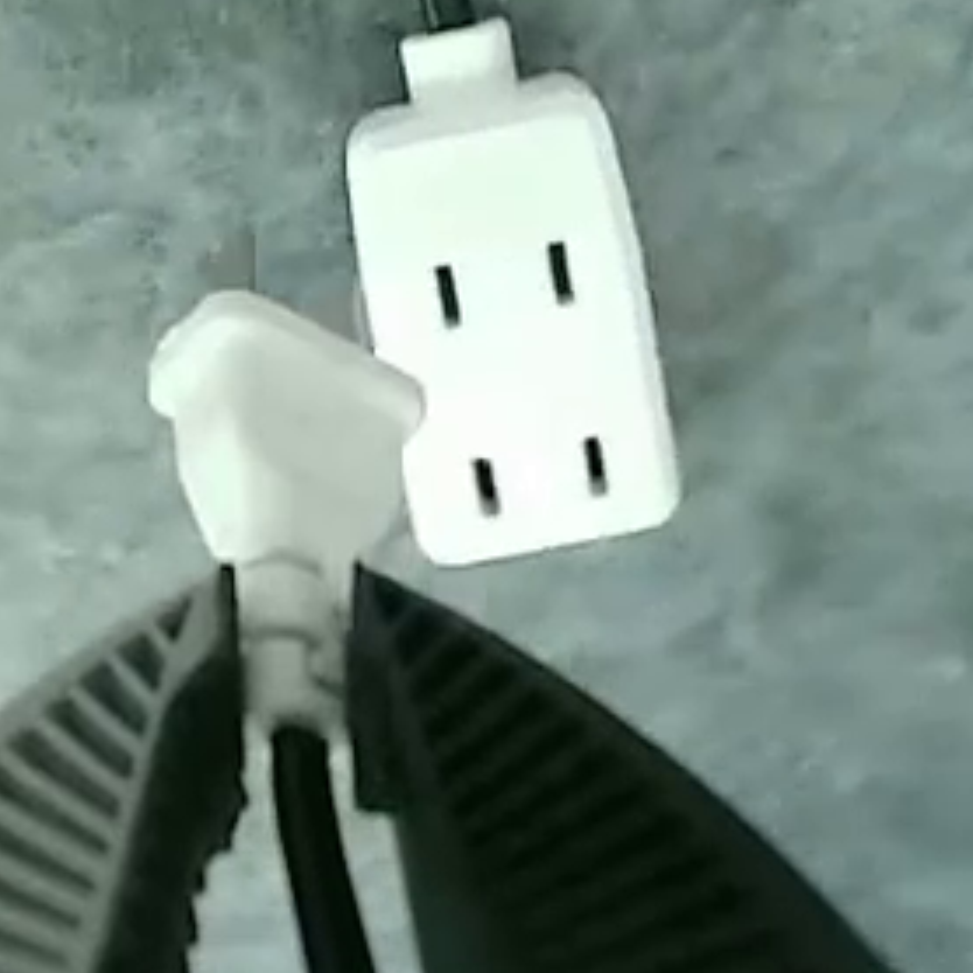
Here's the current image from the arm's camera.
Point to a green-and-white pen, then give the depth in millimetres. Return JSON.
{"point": null, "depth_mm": null}

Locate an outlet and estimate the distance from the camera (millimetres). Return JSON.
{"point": [509, 337], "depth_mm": 168}

